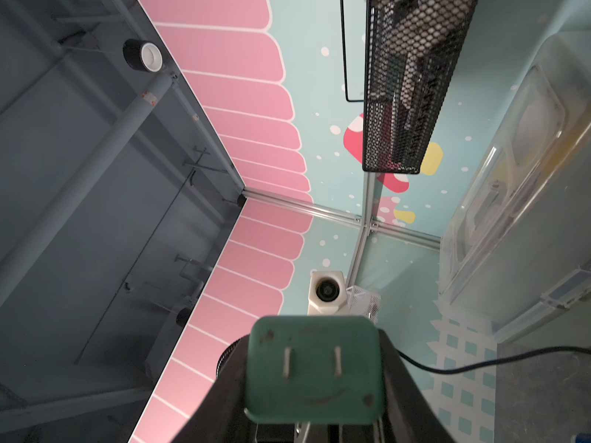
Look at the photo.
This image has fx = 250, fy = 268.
The camera's distance to the pale green charger adapter at column 313, row 367 comes out to 0.077 m.
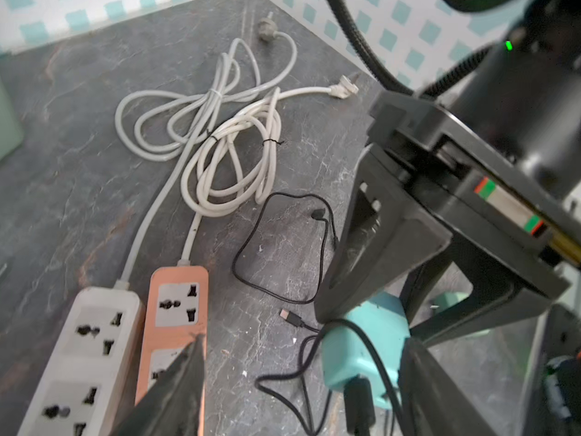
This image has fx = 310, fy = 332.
The camera's distance to the surface at column 49, row 41 comes out to 0.452 m.
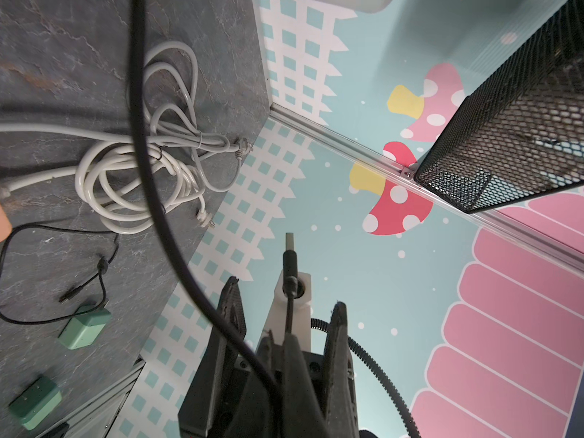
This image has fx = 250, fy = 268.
The camera's distance to the surface at column 384, row 93 comes out to 0.485 m.
